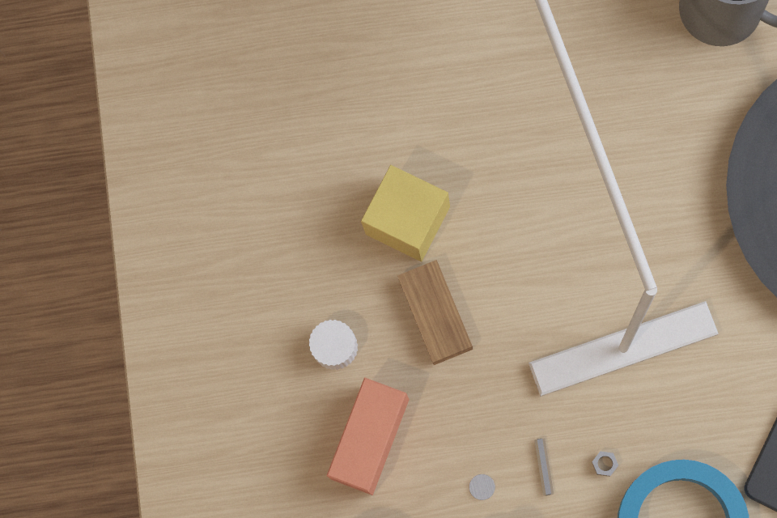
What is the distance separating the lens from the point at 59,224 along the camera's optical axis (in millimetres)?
2326

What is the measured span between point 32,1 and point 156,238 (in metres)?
1.004

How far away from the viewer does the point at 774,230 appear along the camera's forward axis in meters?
1.455

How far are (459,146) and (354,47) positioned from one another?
0.434 ft

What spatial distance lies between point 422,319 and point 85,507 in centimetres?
94.6

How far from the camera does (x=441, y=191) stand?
56.48 inches

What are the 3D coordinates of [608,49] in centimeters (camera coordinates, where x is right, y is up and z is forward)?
(19.5, 18.6, 150.7)

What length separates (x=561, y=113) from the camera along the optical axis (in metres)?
1.498

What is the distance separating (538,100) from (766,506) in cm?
40.1

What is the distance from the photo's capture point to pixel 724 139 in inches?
58.42

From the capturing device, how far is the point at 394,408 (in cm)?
140.6

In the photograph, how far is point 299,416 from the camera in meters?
1.460

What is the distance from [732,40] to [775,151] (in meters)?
0.106

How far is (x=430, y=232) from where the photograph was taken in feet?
4.738

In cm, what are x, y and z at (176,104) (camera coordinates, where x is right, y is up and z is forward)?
(-19.0, 13.8, 152.3)

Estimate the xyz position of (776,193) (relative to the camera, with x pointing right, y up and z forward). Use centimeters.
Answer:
(33.5, 5.6, 146.4)

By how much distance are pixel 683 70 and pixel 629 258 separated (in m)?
0.177

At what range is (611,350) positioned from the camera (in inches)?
56.75
